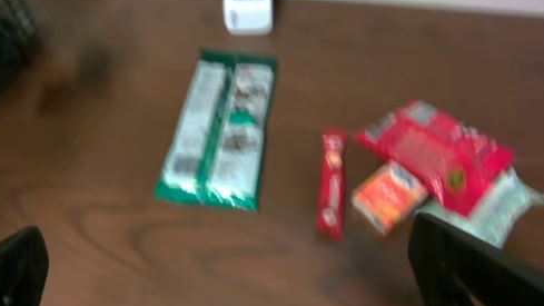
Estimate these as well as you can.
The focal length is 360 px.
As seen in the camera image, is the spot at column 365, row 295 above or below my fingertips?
below
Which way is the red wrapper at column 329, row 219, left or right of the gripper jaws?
right
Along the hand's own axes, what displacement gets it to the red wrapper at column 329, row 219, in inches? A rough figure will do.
5 inches to the right, 9 inches down and 11 inches forward
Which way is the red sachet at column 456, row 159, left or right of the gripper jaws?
right
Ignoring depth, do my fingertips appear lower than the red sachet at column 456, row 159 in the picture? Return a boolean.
true
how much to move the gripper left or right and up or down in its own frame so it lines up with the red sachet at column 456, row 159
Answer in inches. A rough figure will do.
11 inches to the right and 6 inches down
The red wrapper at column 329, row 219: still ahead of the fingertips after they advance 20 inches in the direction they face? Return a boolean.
false
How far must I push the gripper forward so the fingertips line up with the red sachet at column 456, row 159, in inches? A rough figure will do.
approx. 12 inches
